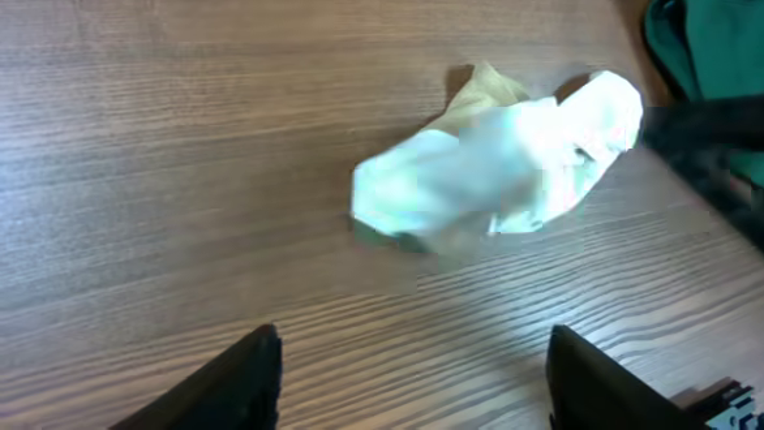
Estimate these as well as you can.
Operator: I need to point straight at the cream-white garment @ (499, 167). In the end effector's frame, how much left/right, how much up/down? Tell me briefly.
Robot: You'd move 6.6cm right and 5.7cm down.
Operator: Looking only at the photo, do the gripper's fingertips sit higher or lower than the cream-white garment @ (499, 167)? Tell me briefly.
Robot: In the photo, the gripper's fingertips appear lower than the cream-white garment @ (499, 167).
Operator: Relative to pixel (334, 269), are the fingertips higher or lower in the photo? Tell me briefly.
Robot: The fingertips are lower in the photo.
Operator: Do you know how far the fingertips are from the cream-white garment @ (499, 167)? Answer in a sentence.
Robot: The separation between the fingertips and the cream-white garment @ (499, 167) measures 26.2cm.
